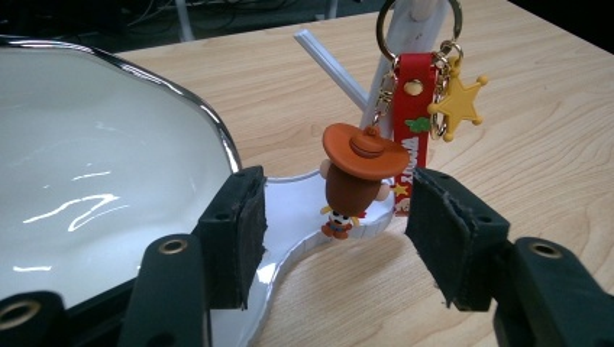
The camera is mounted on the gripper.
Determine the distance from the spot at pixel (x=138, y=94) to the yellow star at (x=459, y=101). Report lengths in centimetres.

Roughly 14.4 centimetres.

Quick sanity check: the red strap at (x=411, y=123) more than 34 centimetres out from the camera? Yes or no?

No.

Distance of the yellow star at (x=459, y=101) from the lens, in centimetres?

Roughly 12.7 centimetres.

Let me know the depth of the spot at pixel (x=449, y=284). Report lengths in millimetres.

Roughly 81 millimetres.

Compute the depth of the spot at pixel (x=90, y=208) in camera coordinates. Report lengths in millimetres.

Roughly 160 millimetres.

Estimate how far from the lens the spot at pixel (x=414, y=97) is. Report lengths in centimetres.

Roughly 13.3 centimetres.

